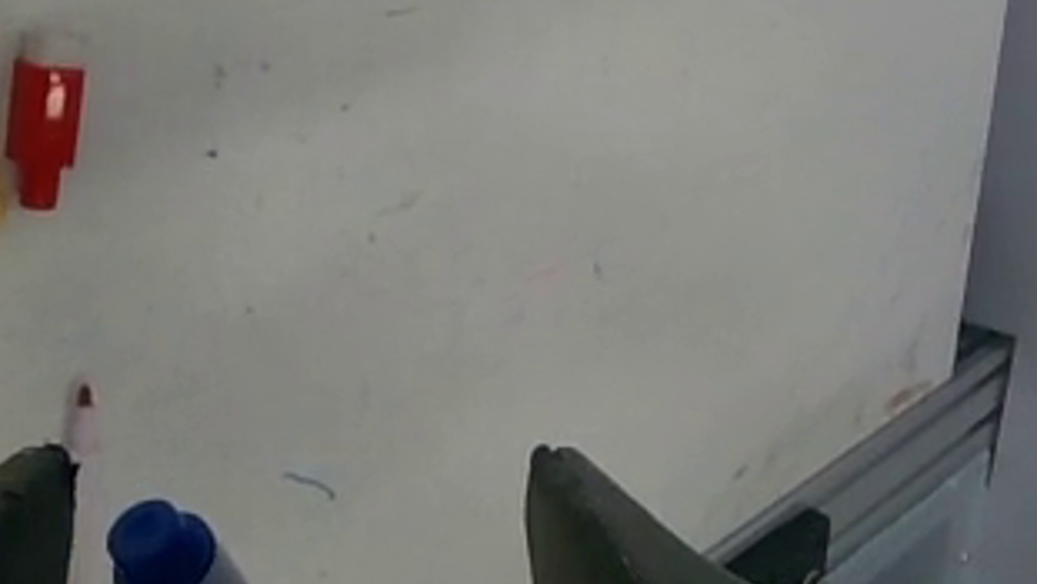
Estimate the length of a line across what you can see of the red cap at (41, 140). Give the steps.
Physical span ~ 3.4 cm
Opposite edges: (35, 209), (49, 63)
Span in the image = sqrt((49 - 35)**2 + (209 - 63)**2) = 147 px
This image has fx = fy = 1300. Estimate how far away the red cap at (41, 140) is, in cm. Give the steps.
Distance from the camera = focal length * physical span / span in the image = 1300 * 3.4 / 147 = 30.1 cm
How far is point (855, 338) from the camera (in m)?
0.617
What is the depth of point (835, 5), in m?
0.523
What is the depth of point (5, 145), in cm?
29.9
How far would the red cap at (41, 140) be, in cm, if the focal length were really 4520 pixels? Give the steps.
Distance from the camera = focal length * physical span / span in the image = 4520 * 3.4 / 147 = 104.5 cm
